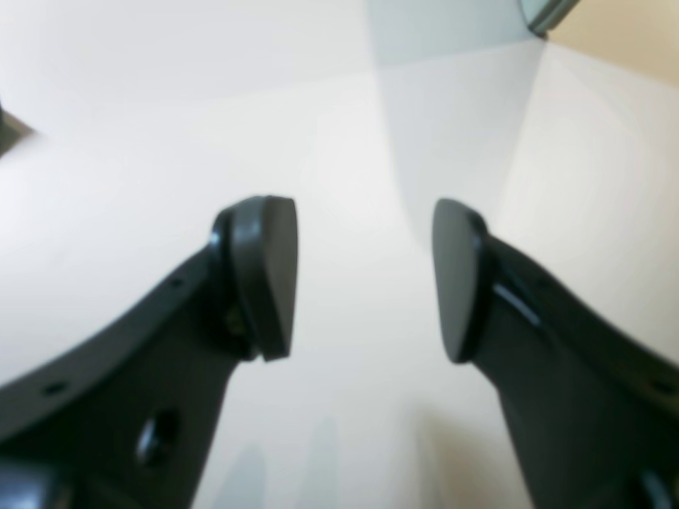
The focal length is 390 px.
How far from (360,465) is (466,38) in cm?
32.2

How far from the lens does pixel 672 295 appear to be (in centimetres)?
29.4

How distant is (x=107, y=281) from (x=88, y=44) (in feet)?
0.452

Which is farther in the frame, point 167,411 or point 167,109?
point 167,109

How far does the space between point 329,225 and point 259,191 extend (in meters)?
0.044

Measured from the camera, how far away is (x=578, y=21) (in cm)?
36.9

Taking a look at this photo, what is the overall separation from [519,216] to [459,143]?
0.224ft

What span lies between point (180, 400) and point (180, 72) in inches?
8.57

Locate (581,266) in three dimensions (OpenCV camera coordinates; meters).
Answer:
(0.179, 0.009, 0.275)

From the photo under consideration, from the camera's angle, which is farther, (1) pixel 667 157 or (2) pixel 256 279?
(1) pixel 667 157

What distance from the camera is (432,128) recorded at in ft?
0.897

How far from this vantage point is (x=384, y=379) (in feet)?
0.696

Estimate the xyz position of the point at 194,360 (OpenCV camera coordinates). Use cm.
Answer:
(-2.9, 2.1, 8.0)

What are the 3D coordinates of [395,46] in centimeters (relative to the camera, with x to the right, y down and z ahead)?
(4.2, -15.5, 28.6)

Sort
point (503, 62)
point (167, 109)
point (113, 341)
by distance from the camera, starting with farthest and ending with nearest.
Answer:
point (503, 62), point (167, 109), point (113, 341)

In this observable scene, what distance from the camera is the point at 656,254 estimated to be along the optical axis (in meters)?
0.302

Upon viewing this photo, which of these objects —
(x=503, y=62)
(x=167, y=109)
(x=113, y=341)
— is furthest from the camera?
(x=503, y=62)

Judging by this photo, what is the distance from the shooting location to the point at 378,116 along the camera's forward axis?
0.864ft

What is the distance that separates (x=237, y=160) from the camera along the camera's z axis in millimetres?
227

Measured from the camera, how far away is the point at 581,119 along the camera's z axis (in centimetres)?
32.5

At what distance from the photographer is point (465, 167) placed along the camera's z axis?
0.891 ft

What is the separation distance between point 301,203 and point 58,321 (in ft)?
0.423
